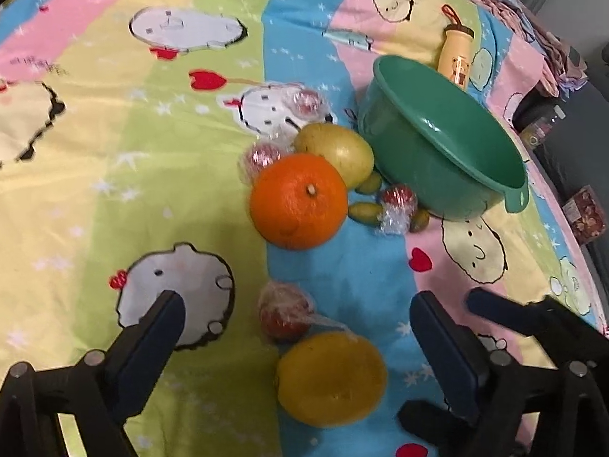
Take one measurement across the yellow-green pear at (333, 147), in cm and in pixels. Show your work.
Real span ≈ 6.3 cm
Edge pixels: (304, 127), (370, 173)
Apparent span = √((370 − 304)² + (173 − 127)²) = 80 px
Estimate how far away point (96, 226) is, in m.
0.164
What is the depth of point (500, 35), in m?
0.546
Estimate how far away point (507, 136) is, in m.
0.306
